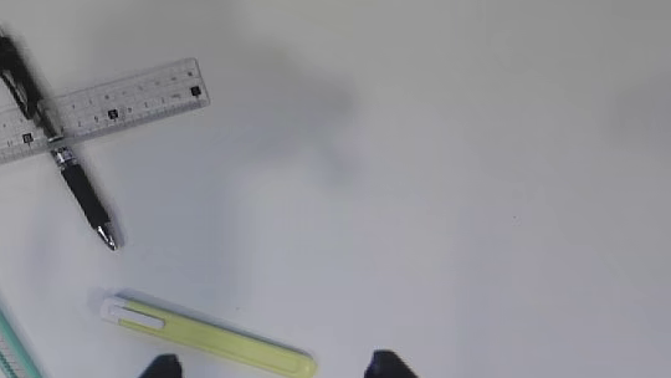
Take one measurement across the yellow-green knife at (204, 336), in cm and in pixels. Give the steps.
True size ≈ 12.9 cm
Endpoints: (102, 305), (315, 370)
Size in pixels = √((315 - 102)² + (370 - 305)²) = 223 px
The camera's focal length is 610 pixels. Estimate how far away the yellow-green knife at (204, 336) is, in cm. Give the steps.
Distance = focal length × true size / size in pixels = 610 × 12.9 / 223 = 35.3 cm
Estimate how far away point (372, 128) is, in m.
0.36
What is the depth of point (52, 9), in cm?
36.4
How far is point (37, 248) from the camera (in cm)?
36.4
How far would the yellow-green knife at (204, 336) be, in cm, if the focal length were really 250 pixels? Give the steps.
Distance = focal length × true size / size in pixels = 250 × 12.9 / 223 = 14.5 cm
